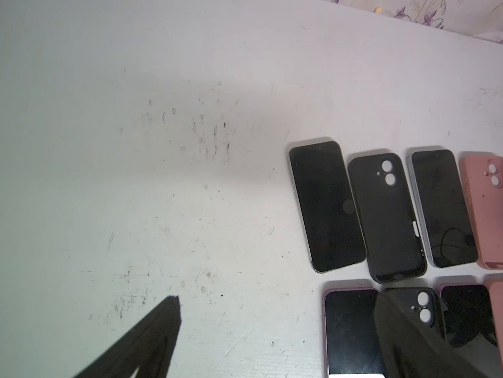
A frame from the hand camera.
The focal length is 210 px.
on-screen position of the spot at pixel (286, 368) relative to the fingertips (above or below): below
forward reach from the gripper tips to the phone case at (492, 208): 200mm
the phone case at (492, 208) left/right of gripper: right
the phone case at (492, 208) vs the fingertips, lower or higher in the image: higher
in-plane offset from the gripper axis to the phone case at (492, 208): 310mm right; 78mm down
